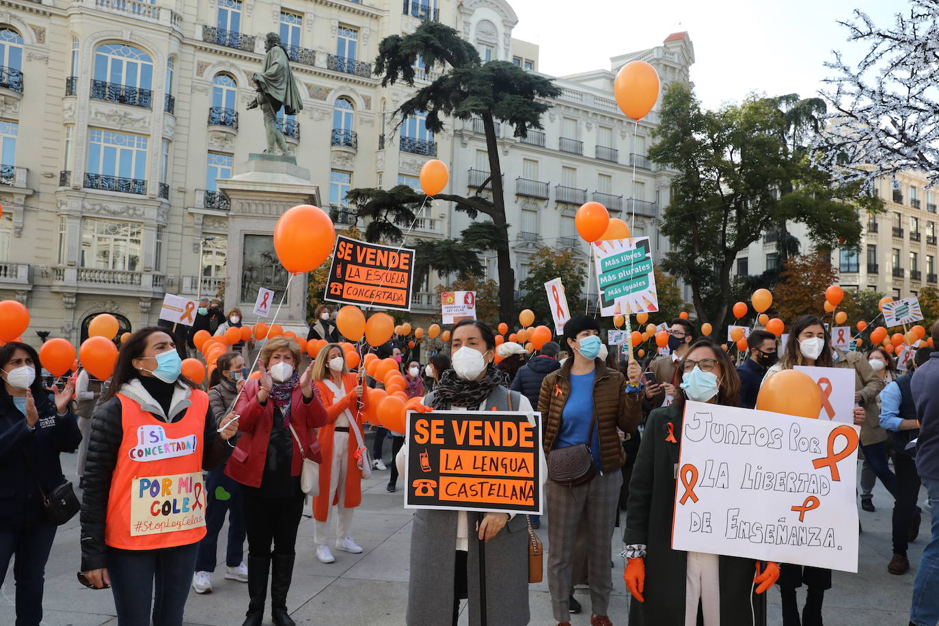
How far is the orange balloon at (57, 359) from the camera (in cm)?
487.5
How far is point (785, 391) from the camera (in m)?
3.27
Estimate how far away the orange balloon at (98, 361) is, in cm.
483.6
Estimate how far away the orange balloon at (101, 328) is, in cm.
688.3
